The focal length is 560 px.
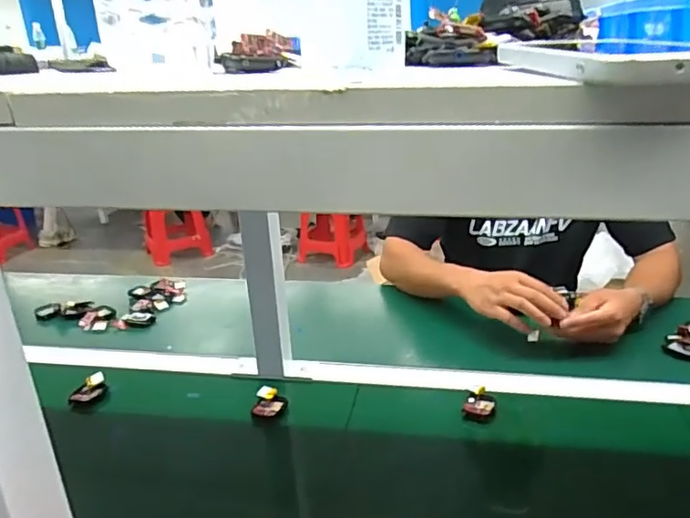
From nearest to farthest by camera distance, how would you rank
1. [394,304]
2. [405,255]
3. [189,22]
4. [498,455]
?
[189,22]
[405,255]
[394,304]
[498,455]

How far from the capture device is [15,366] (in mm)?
324

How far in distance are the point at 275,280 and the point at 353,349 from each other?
1.184 ft

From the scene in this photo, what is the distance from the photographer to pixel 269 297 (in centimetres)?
75.4

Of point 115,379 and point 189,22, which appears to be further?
point 115,379

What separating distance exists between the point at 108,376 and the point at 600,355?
722mm

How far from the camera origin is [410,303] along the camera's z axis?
1.068 meters

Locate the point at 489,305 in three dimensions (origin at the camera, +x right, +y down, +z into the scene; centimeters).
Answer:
(20.5, 6.5, 79.2)

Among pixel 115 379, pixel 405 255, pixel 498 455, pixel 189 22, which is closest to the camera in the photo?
pixel 189 22

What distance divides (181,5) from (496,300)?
23.36 inches

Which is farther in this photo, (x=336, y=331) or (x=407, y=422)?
(x=336, y=331)

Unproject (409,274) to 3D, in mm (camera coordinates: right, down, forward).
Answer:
(110, 25, 949)

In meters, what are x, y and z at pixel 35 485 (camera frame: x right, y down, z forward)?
(-0.180, 0.132, 0.340)

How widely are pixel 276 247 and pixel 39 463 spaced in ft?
1.388

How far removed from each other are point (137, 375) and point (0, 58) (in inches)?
17.11

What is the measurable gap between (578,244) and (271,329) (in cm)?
63.8

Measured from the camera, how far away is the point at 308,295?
3.585 feet

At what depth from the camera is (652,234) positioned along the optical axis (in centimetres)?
100.4

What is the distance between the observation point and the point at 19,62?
0.559m

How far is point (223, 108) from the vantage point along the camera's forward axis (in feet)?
0.857

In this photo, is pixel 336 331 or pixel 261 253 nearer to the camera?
pixel 261 253

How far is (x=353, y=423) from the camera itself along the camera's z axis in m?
0.697

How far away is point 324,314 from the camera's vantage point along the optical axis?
3.539 feet
